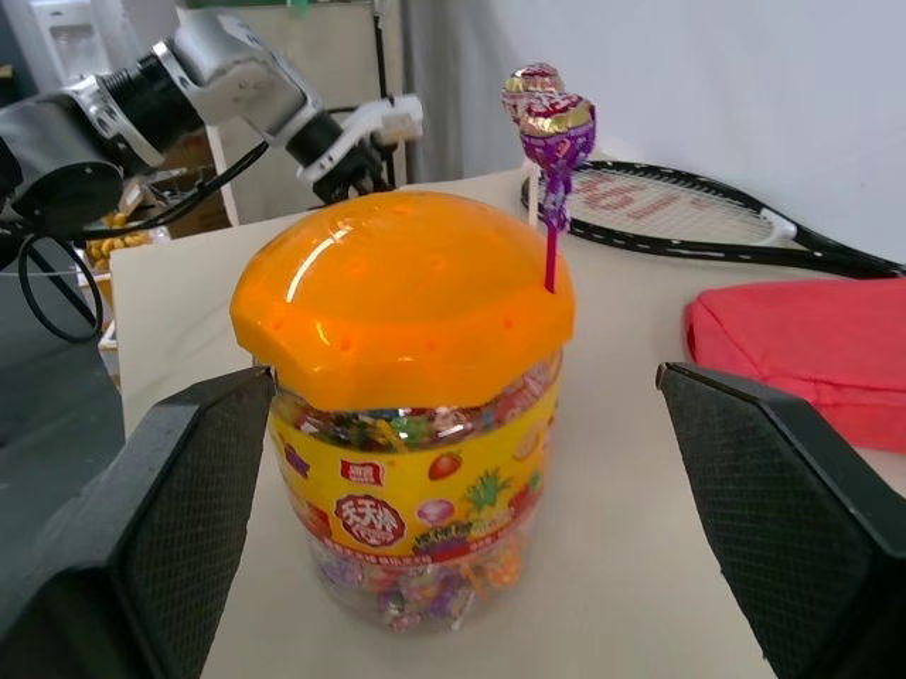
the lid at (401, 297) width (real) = 13.3 centimetres
